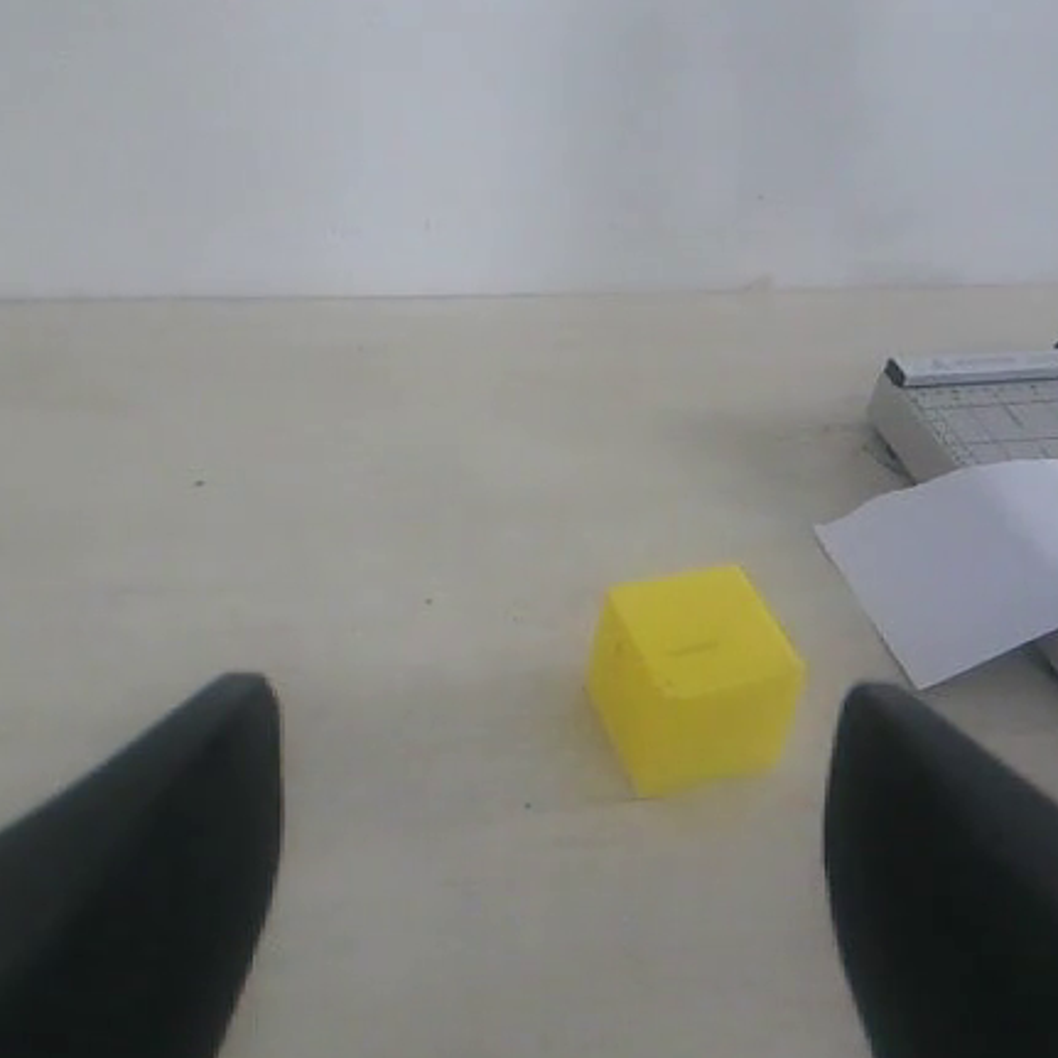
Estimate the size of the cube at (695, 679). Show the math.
True size ~ 8.3 cm
Edge pixels: (671, 577), (719, 777)
Size in pixels = sqrt((719 - 671)**2 + (777 - 577)**2) = 206 px
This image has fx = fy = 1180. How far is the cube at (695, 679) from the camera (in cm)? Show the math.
Distance = focal length * true size / size in pixels = 1180 * 8.3 / 206 = 47.5 cm
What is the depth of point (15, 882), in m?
0.076
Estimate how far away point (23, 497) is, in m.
0.558
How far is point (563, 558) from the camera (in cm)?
57.4
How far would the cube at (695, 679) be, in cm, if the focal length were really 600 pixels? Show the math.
Distance = focal length * true size / size in pixels = 600 * 8.3 / 206 = 24.2 cm
